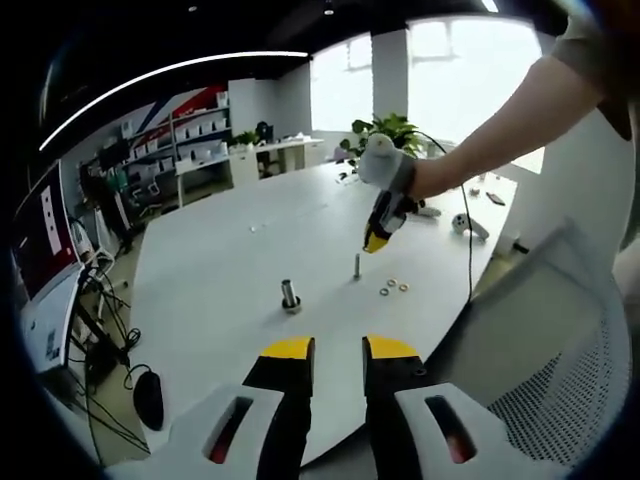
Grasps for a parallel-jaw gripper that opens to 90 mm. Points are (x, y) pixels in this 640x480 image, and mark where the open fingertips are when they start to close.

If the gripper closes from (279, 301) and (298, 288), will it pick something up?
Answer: Yes

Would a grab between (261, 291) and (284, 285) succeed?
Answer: No

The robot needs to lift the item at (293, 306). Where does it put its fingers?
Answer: [[277, 299], [300, 291]]

